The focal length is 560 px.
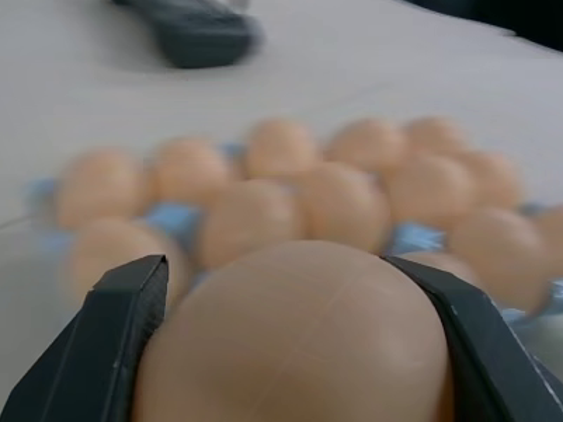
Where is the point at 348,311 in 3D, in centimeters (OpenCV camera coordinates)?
(0.8, 1.3, 6.9)

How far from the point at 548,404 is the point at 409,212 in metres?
0.189

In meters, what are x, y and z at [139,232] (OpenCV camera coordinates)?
(-0.050, 0.007, 0.190)

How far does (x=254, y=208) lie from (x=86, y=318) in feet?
0.448

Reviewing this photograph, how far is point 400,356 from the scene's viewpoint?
0.067 m

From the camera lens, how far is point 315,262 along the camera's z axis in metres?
0.076

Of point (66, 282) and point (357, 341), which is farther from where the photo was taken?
point (66, 282)

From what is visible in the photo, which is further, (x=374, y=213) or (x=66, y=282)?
(x=374, y=213)

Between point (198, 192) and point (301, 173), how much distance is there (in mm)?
50

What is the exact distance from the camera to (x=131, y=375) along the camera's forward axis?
0.067 meters

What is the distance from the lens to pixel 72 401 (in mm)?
58

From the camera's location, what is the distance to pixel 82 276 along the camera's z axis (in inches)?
6.78

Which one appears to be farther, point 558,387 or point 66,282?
point 66,282

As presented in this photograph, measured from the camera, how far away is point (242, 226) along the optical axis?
0.660ft

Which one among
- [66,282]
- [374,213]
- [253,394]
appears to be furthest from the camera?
[374,213]

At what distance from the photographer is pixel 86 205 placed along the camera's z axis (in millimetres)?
208

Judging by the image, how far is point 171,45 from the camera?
42.6cm

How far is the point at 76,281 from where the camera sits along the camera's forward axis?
0.566ft

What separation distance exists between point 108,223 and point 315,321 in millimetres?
134

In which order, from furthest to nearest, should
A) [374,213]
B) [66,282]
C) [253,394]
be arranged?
[374,213] > [66,282] > [253,394]

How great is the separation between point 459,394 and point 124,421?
0.135ft

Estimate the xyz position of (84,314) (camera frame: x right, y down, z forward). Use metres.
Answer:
(-0.027, 0.014, 0.072)

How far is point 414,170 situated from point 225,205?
3.80 inches
